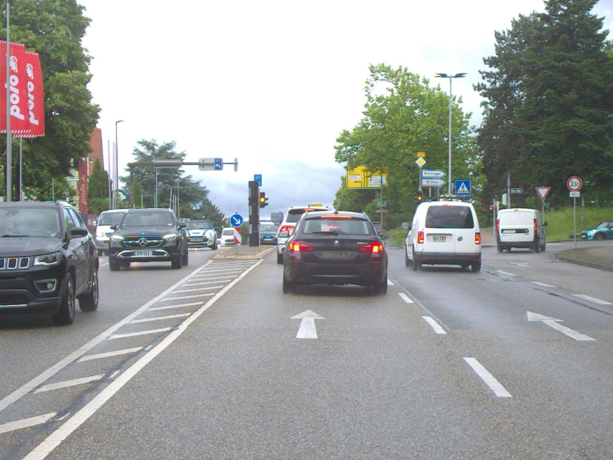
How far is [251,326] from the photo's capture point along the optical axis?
1877 cm

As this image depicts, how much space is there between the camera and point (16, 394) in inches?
477

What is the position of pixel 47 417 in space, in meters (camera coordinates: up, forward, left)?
(-1.34, 10.53, 1.86)

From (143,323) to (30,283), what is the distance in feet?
5.35

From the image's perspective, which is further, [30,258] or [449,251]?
[449,251]

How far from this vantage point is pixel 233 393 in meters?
12.1

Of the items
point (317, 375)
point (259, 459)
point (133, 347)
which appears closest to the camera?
point (259, 459)

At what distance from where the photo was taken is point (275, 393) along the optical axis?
12222 mm

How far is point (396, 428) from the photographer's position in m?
10.1

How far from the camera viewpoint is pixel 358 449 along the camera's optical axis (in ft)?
30.3

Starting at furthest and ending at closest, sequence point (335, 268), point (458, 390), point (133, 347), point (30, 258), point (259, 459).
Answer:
point (335, 268)
point (30, 258)
point (133, 347)
point (458, 390)
point (259, 459)

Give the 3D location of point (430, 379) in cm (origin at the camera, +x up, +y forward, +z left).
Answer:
(-135, 1326, -113)

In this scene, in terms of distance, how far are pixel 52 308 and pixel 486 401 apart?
8942mm

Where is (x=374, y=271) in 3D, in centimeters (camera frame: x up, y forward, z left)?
(-70, 2441, -115)

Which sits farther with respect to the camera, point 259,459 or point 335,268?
point 335,268

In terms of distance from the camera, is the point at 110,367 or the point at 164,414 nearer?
the point at 164,414

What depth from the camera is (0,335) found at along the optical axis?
18.1 meters

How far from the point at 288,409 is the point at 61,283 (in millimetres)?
8518

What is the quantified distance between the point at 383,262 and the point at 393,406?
43.9 ft

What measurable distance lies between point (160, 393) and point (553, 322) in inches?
368

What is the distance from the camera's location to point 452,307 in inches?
907

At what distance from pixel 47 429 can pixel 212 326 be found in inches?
338

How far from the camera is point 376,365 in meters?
14.1
